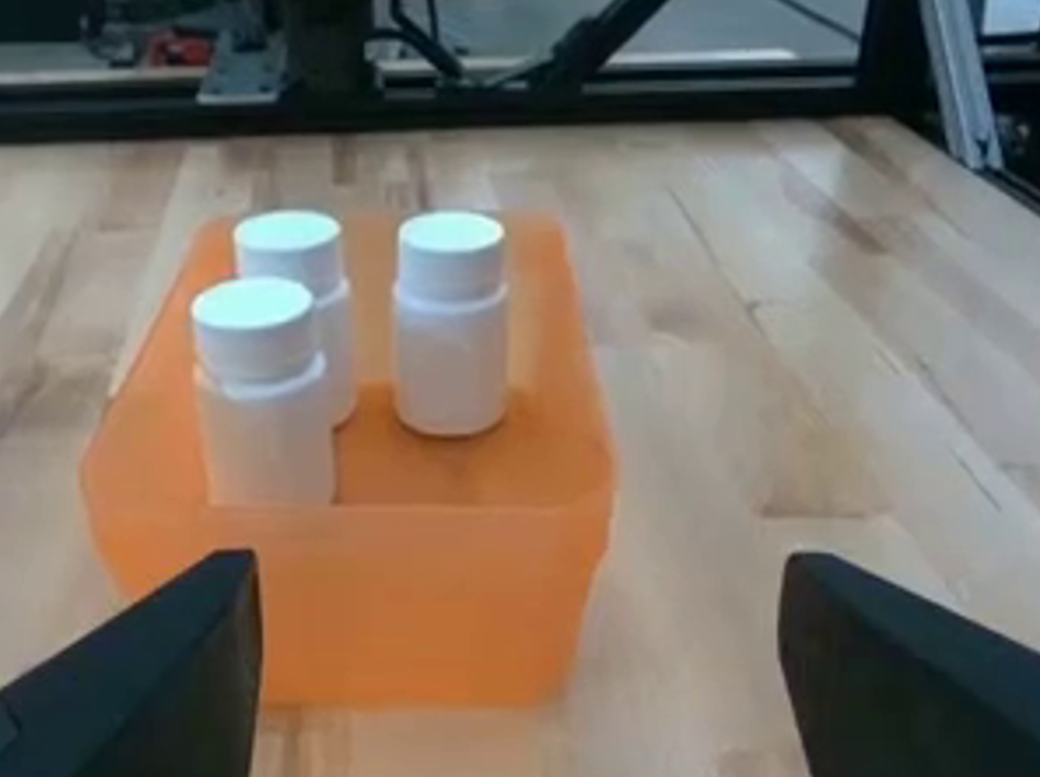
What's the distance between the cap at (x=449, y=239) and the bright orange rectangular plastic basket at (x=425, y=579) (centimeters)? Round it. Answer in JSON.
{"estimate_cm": 14}
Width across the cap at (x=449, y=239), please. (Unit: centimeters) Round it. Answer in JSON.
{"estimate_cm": 3}
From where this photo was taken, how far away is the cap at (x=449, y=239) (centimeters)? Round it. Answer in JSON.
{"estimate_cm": 37}
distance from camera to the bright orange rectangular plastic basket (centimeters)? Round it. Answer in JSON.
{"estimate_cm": 27}
